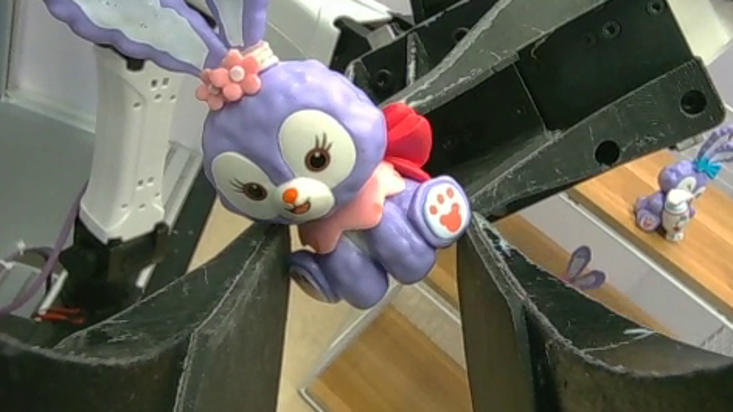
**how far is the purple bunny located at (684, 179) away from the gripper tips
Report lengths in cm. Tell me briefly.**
Looks like 35.8 cm.

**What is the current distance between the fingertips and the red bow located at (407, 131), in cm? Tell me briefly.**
Around 3.0 cm, I'd say.

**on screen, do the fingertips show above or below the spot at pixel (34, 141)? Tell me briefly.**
The fingertips appear below the spot at pixel (34, 141) in the image.

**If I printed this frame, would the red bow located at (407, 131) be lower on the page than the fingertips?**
No.

